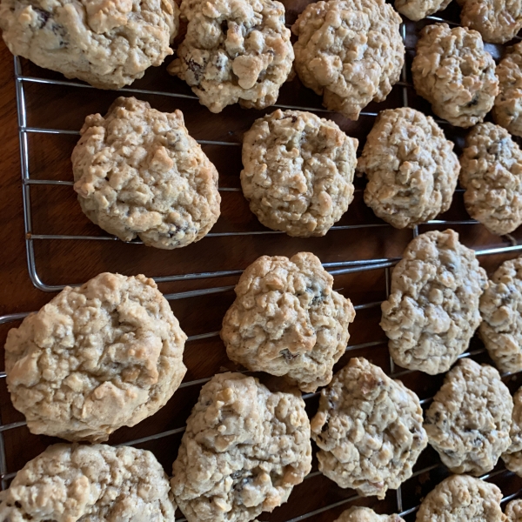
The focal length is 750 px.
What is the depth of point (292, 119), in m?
0.348
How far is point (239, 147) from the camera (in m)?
0.356
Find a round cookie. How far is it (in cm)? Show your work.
Location: (96, 358)
Opposite edges: (14, 405), (172, 313)
Size in pixels = sqrt((172 - 14)**2 + (405 - 313)**2) = 183 px
Actual size ~ 7.2 cm
Depth = focal length * actual size / size in pixels = 750 * 7.2 / 183 = 29.5 cm
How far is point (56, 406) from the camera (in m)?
0.287
